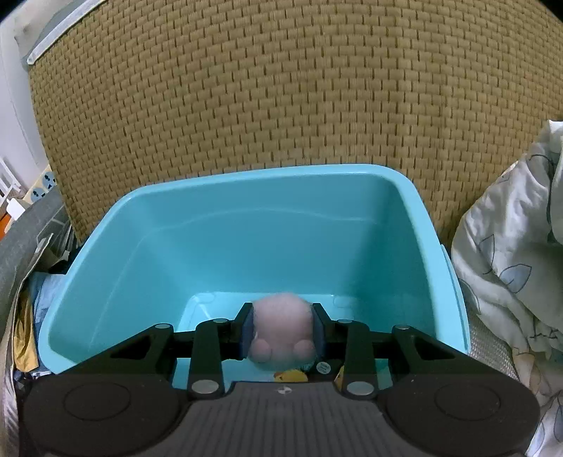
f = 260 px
Prompt: How far away does the blue bin at (405, 229) sit from the point where this was shot? Reply in plain English.
Response: Close to 150 mm.

Prompt: Please verify whether the lens is less than 100 mm from the spot at (232, 307). True or false?
Response: False

Prompt: Can you tell how far the spot at (399, 203) is from the camera? Reply in plain English.
Response: Depth: 159 mm.

Prompt: What's the depth to the spot at (232, 87)? Reply in plain English.
Response: 235 mm or so.

Prompt: The spot at (191, 315) to the blue bin at (405, 229), how far? Reply in plain English.
Response: Estimated: 258 mm.

Prompt: The spot at (190, 391) — depth? Reply in plain English.
Response: Maybe 54 mm.

Prompt: How much distance lies between the spot at (232, 87) and the spot at (232, 303), point to point? Reply in plain English.
Response: About 246 mm, straight-line.

